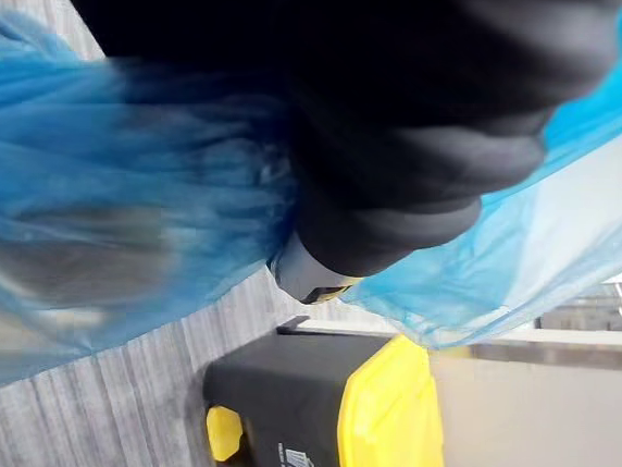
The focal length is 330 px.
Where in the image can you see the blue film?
[94,235]

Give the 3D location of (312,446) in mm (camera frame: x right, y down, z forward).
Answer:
(2, 345, 530)

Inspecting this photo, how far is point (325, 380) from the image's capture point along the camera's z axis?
0.55 m

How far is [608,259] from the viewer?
164mm

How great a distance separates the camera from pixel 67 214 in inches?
3.28

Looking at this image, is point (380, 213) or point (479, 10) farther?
point (380, 213)

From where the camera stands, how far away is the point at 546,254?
16.0 centimetres

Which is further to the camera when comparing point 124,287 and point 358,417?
point 358,417

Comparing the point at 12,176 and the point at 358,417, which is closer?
the point at 12,176

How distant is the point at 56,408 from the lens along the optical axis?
0.53 metres

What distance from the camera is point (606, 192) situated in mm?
161

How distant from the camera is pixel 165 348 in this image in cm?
67.5

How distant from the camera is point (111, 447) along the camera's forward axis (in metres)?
0.58

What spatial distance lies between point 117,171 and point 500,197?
0.388ft

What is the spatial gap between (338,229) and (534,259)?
9.4 centimetres

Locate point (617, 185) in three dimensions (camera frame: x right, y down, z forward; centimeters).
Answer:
(15.0, -2.3, 16.0)

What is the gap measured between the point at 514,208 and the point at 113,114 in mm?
126
